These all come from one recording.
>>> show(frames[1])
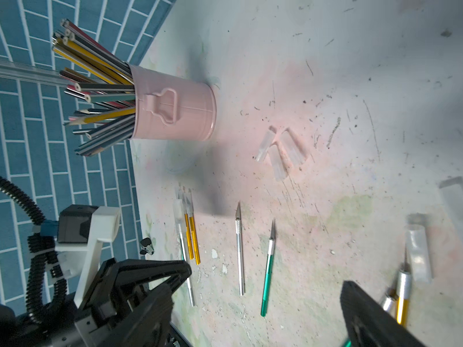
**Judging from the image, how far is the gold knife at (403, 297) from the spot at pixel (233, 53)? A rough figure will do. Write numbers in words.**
thirty-two centimetres

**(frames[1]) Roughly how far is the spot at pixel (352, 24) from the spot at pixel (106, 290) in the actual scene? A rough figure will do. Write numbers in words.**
thirty-two centimetres

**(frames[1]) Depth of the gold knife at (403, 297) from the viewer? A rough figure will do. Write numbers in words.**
fourteen centimetres

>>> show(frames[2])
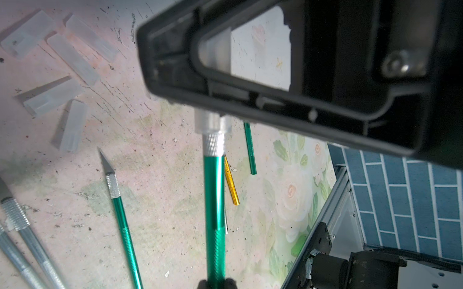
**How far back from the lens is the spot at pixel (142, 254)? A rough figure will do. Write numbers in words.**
nineteen centimetres

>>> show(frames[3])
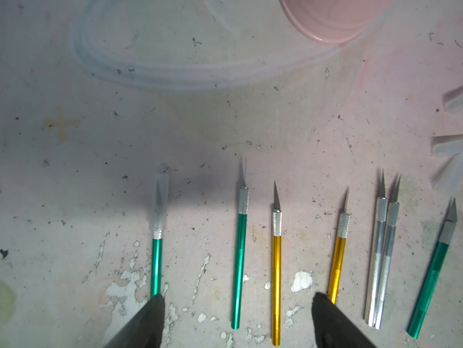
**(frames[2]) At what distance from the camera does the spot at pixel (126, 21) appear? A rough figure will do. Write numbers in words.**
twenty centimetres

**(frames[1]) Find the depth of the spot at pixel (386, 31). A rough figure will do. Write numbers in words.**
fourteen centimetres

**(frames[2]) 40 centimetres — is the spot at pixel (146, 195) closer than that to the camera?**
yes

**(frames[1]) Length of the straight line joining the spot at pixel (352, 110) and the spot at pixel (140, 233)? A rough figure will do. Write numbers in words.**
eighty-two centimetres

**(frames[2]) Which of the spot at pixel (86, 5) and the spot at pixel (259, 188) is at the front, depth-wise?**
the spot at pixel (86, 5)

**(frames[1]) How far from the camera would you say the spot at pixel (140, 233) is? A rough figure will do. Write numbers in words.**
seventy-nine centimetres

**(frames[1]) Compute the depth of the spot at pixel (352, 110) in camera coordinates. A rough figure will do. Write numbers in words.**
seventeen centimetres

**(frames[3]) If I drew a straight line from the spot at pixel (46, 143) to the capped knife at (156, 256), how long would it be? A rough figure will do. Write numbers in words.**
eleven centimetres

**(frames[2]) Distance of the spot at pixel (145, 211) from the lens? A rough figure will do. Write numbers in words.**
nineteen centimetres

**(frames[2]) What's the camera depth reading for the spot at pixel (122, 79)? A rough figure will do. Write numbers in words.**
nineteen centimetres

